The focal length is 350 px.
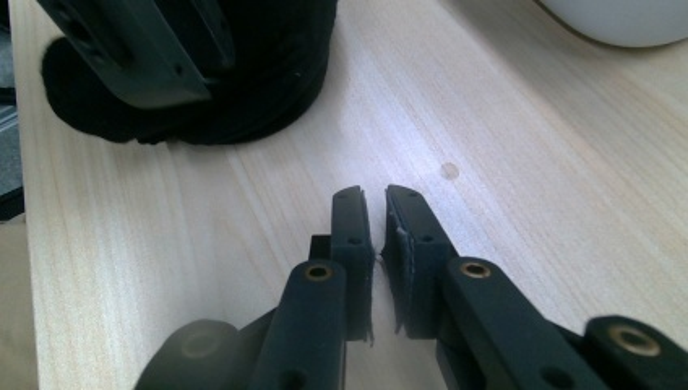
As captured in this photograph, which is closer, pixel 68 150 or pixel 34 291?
pixel 34 291

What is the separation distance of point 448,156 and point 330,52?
0.068 meters

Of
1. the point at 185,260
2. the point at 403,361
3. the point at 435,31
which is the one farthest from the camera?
the point at 435,31

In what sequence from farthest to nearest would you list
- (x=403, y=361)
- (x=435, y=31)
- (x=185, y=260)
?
(x=435, y=31) > (x=185, y=260) > (x=403, y=361)

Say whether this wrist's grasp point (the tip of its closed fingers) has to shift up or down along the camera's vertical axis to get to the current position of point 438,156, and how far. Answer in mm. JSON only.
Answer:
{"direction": "up", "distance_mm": 20}

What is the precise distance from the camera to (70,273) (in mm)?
126

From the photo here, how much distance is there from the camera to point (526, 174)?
11.6 cm

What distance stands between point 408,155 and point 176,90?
76mm

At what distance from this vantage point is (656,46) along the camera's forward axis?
126mm

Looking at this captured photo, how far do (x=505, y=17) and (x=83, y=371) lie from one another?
198 mm

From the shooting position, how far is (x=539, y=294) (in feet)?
0.334

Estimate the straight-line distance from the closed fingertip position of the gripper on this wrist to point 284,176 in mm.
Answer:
37

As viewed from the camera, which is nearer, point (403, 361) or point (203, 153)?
point (403, 361)

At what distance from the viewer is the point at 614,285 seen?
0.100 m

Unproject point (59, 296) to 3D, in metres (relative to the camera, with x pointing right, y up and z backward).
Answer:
(-0.100, -0.036, -0.123)

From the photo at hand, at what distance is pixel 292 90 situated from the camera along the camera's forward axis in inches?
4.97

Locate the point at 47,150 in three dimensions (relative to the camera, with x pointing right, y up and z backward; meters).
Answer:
(-0.127, 0.019, -0.151)

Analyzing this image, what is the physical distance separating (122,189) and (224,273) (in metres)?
0.058

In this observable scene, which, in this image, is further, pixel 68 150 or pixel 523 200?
pixel 68 150

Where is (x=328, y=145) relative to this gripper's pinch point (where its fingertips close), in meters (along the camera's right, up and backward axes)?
(-0.014, 0.025, -0.019)

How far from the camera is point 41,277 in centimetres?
12.7

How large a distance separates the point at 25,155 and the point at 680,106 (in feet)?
0.825

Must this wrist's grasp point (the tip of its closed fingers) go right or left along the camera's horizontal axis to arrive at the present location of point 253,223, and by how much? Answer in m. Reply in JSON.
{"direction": "left", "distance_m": 0.040}

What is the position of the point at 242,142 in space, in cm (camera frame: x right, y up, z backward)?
(-3.9, 2.0, -13.7)

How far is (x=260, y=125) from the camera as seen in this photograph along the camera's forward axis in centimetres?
13.1

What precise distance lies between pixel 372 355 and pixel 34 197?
146 millimetres

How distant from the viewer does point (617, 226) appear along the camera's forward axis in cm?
10.5
